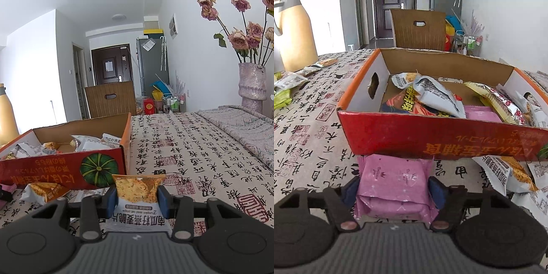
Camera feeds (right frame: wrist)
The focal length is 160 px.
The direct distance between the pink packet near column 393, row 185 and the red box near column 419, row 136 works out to 0.054 m.
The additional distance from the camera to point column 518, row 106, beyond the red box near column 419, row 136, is 0.054 m.
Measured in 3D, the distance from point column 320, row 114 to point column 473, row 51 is 2.052 m.
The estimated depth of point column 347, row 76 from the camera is 0.346 m.
